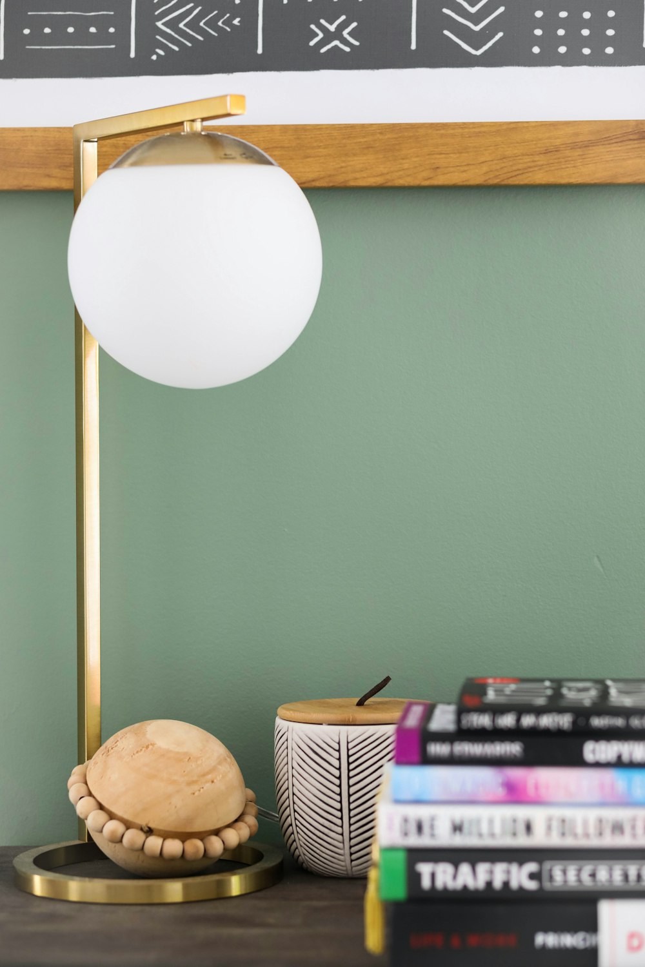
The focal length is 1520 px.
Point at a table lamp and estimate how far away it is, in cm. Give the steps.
Location: (171, 321)
Edges: (108, 901), (200, 100)
Apparent span = sqrt((200 - 108)^2 + (901 - 100)^2) = 806 px
Real span ≈ 48.9 cm
Distance = focal length * real span / apparent span = 1520 * 48.9 / 806 = 92.2 cm
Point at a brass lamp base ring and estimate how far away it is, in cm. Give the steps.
Location: (143, 889)
Edges: (15, 876), (280, 876)
Apparent span = 280 - 15 = 265 px
Real span ≈ 16.8 cm
Distance = focal length * real span / apparent span = 1520 * 16.8 / 265 = 96.4 cm
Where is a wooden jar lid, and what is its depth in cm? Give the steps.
Location: (343, 712)
Edges: (278, 713), (402, 710)
Apparent span = sqrt((402 - 278)^2 + (713 - 710)^2) = 124 px
Real span ≈ 8.3 cm
Distance = focal length * real span / apparent span = 1520 * 8.3 / 124 = 101.7 cm
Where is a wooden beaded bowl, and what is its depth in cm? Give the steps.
Location: (162, 800)
Edges: (68, 781), (255, 817)
Apparent span = sqrt((255 - 68)^2 + (817 - 781)^2) = 190 px
Real span ≈ 12.2 cm
Distance = focal length * real span / apparent span = 1520 * 12.2 / 190 = 97.6 cm
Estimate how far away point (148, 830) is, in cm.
95.8
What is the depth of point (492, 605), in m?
1.120
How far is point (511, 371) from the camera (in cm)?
112.4
